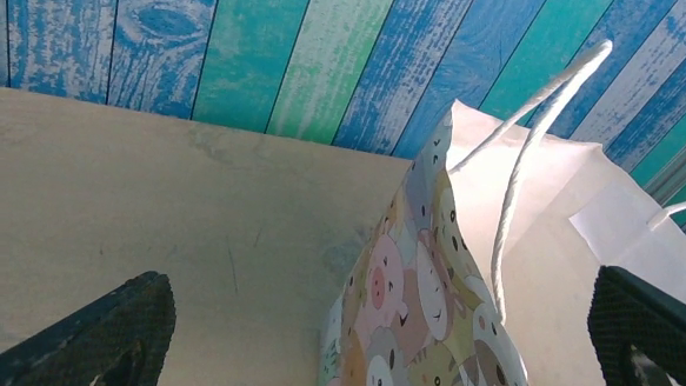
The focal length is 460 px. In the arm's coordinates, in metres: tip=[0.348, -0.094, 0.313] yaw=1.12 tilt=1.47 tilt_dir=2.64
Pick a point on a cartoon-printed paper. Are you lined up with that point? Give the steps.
Cartoon-printed paper: at (417, 345)
Spot straight below the gripper: below the image
Error right in the image ≈ 0.066 m
Error up in the image ≈ 0.068 m
Image right, in the arm's axes = (cos(yaw), sin(yaw)) = (cos(1.12), sin(1.12)) = (0.436, 0.900)
Image up, in the arm's axes = (-sin(yaw), cos(yaw)) = (-0.900, 0.436)
Move = error right * image right + error up * image up = 0.066 * (0.436, 0.900) + 0.068 * (-0.900, 0.436) = (-0.032, 0.089) m
New position = tip + move = (0.348, -0.094) + (-0.032, 0.089) = (0.316, -0.005) m
Length of the move = sqrt((-0.032)^2 + 0.089^2) = 0.095 m
Lined up (within 0.02 m)? 0.095 >= 0.02, so no
